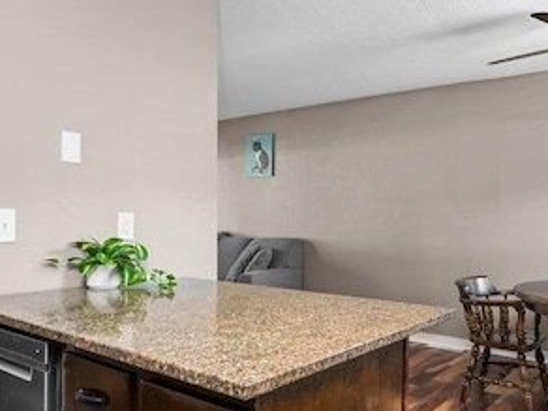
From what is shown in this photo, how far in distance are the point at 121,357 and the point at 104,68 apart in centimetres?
136

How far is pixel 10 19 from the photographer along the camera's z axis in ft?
5.95

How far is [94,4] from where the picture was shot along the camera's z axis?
2042 millimetres

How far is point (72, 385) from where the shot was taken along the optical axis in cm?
128

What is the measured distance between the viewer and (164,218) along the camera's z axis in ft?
7.45

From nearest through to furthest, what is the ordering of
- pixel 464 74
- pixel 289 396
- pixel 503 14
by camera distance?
pixel 289 396, pixel 503 14, pixel 464 74

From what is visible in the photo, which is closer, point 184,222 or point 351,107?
point 184,222

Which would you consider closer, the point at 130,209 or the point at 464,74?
the point at 130,209

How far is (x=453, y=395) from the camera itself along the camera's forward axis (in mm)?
3252

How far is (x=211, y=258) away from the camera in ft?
7.94

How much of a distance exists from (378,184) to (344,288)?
1121 mm

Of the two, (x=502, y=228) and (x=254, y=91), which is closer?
(x=502, y=228)

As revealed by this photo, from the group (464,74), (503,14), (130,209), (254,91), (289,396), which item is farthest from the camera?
(254,91)

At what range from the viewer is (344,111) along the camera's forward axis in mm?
5161

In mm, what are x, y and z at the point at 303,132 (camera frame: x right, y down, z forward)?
(349, -797, 5495)

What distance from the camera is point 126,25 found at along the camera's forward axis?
215cm

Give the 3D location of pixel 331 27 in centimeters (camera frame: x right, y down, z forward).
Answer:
(38, -114, 320)

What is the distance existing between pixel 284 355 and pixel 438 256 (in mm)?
3805

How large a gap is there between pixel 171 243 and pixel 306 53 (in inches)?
81.4

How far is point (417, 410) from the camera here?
3.02 meters

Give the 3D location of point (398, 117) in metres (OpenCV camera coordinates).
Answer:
(1.23, -0.85, 4.76)

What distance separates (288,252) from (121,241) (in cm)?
332

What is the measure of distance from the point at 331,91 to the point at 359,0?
6.54ft
